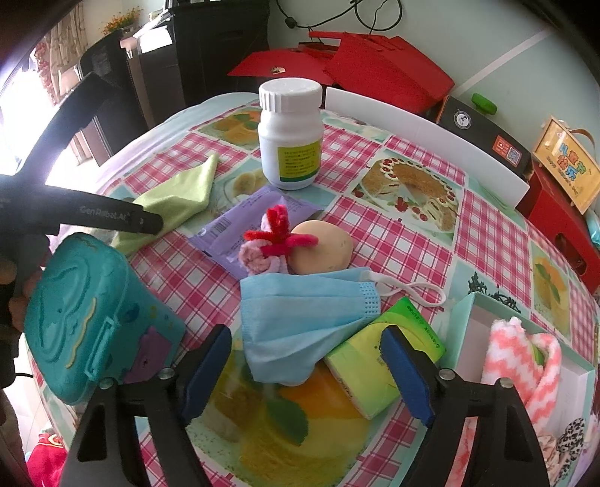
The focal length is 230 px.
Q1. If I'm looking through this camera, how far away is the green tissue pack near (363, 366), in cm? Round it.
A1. 11

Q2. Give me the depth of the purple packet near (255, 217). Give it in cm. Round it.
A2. 18

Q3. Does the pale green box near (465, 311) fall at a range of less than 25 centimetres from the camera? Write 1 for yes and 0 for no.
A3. 1

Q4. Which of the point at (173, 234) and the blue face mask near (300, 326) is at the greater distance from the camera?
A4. point at (173, 234)

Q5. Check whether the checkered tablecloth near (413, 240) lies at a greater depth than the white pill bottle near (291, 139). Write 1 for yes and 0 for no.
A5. 1

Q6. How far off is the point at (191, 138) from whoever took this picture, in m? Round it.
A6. 0.27

